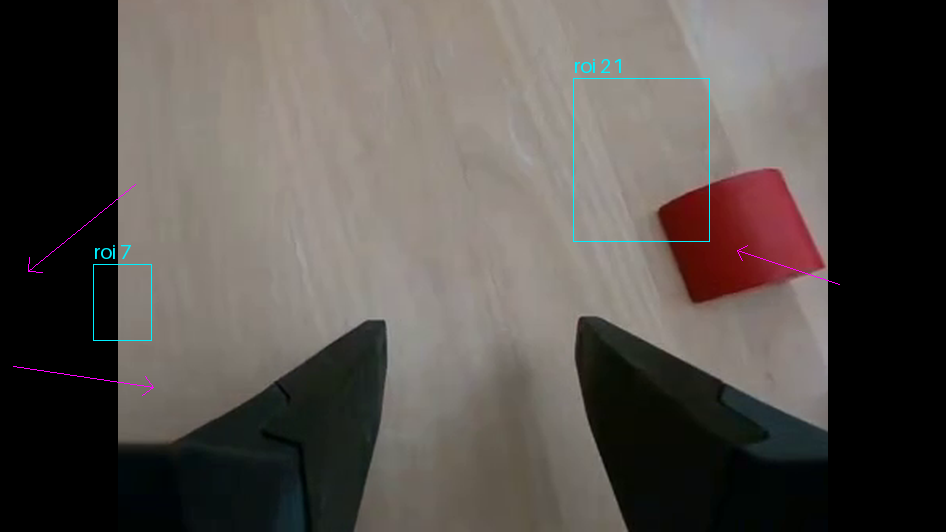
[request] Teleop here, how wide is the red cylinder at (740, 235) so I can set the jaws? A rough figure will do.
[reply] 0.03 meters
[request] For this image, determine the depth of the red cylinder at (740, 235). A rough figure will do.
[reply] 0.13 meters
